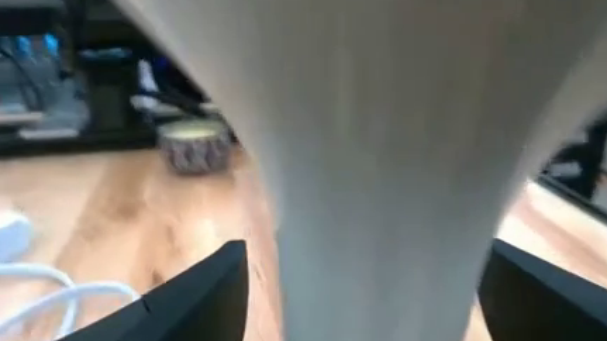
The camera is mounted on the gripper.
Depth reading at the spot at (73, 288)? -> 262 mm.
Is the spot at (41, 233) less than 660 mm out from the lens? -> Yes.
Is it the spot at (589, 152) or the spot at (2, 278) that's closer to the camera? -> The spot at (2, 278).
